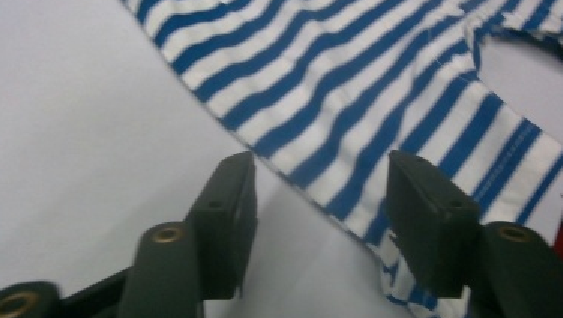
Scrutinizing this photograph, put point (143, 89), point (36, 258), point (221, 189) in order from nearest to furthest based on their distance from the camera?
point (221, 189) → point (36, 258) → point (143, 89)

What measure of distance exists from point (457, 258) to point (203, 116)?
115 millimetres

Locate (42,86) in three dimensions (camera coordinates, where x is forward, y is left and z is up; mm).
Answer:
(146, 106, 32)

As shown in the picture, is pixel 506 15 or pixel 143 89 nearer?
pixel 143 89

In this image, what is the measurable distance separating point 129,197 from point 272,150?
5.9 centimetres

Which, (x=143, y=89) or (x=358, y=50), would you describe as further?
(x=358, y=50)

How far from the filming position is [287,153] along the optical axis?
0.141m

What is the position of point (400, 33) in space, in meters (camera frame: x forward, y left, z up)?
(0.183, -0.068, 0.072)

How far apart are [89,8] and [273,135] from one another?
0.398 ft

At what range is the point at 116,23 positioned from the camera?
0.168 meters

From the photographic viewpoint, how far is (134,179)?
131 mm

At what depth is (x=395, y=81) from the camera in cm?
16.4

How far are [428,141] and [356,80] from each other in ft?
0.150

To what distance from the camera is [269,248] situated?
125mm

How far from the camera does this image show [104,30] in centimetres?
16.5

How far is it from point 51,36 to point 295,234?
0.150 meters

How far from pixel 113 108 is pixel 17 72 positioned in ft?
0.155

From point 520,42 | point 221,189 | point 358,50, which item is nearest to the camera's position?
point 221,189

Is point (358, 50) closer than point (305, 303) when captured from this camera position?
No

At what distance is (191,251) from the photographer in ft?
0.204

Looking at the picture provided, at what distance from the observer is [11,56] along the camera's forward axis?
15.2cm

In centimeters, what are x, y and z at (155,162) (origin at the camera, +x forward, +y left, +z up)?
(13.5, 5.2, -0.2)

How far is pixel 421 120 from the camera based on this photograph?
0.155 m
